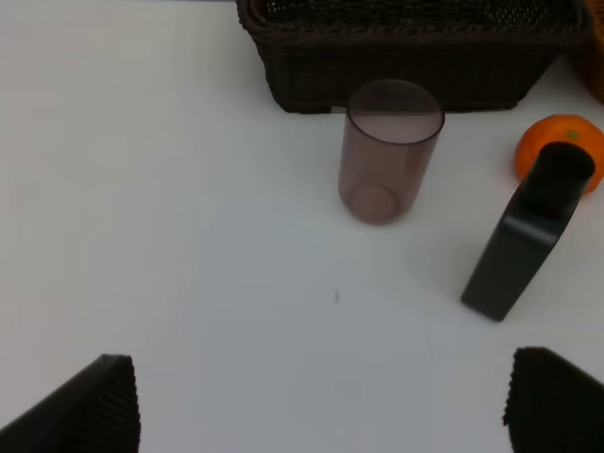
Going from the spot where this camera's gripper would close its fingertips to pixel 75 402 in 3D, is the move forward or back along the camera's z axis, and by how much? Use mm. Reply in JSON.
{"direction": "back", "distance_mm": 30}

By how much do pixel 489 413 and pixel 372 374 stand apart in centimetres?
7.8

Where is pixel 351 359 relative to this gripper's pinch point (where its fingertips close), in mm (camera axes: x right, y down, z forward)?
(27, 58, 267)

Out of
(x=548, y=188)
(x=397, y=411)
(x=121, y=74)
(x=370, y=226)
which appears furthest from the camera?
(x=121, y=74)

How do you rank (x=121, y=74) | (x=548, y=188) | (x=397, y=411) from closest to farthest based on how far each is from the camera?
(x=548, y=188)
(x=397, y=411)
(x=121, y=74)

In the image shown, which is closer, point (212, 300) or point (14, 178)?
point (212, 300)

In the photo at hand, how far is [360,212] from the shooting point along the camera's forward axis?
0.451m

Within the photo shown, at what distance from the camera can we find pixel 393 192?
0.426 metres

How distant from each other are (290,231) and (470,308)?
0.483 ft

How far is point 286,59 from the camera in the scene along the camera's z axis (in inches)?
18.32

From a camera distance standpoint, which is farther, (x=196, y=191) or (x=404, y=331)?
(x=196, y=191)

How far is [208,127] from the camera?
0.514 meters

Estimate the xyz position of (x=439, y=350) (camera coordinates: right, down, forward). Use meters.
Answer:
(0.092, 0.084, 0.399)

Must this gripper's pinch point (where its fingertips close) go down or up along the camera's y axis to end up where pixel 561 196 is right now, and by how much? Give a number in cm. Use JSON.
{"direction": "up", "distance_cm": 4.8}

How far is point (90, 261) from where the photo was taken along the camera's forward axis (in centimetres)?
42.1

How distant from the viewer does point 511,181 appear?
49.7 centimetres

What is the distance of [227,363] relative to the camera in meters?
0.383

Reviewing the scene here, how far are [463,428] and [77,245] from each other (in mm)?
300

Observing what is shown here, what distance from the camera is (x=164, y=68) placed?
0.558 metres

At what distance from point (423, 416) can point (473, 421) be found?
3.2cm

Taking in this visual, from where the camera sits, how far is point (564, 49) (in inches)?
18.24

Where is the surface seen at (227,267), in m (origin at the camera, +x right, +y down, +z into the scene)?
(-0.059, 0.029, 0.428)

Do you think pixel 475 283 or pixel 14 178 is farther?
pixel 14 178

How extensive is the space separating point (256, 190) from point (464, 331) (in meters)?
0.198

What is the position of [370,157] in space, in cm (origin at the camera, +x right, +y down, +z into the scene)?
(4.4, -5.0, 39.6)

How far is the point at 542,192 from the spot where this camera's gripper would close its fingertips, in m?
0.247

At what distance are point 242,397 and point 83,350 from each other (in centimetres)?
11.0
